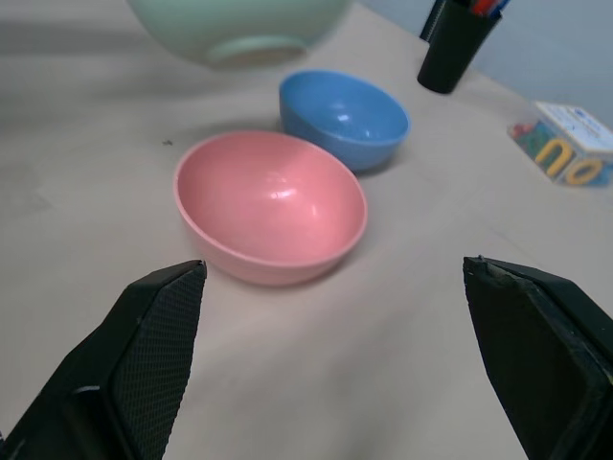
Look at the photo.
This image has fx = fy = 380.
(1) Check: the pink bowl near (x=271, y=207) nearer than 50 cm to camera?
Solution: Yes.
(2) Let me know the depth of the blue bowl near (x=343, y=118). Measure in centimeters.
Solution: I'd say 42.2 cm.
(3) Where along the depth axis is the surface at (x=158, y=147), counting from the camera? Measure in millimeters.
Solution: That's 343 mm.
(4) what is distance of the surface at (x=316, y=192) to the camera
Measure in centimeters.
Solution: The camera is 32.1 cm from the surface at (x=316, y=192).
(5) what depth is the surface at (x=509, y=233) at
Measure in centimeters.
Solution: I'd estimate 39.1 cm.
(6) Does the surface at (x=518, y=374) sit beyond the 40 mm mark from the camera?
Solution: Yes.
